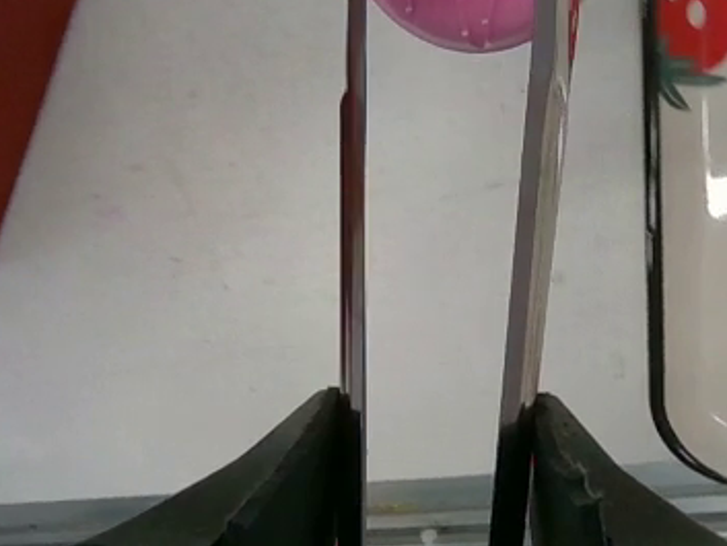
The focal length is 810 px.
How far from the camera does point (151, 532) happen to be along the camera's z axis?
8.5cm

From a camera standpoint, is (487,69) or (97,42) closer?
(487,69)

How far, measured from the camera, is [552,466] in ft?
0.336

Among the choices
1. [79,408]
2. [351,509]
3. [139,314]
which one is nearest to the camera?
[351,509]

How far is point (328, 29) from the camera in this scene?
1.246 feet

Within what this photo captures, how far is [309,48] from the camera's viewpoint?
1.272ft

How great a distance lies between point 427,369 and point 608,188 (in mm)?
140

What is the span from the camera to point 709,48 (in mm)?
303

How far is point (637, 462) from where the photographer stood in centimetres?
39.2

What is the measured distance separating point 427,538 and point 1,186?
1.053 ft

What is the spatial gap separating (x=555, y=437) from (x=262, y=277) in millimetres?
349

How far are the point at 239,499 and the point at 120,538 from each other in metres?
0.014

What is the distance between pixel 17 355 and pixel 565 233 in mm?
390

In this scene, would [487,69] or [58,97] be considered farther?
[58,97]

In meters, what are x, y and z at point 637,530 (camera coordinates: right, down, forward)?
(0.028, 0.027, 0.080)

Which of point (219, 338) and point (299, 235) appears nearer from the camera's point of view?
point (299, 235)

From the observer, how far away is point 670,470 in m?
0.386

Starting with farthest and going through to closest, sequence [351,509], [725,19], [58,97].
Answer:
1. [58,97]
2. [725,19]
3. [351,509]

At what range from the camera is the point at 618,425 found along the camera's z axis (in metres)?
0.388

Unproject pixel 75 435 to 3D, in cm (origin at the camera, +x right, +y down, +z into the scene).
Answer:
(-19.7, 11.3, 57.9)

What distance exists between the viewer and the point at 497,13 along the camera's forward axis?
15.3cm

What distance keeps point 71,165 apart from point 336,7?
0.196m

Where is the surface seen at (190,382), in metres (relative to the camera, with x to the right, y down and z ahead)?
(-0.104, 0.067, 0.509)
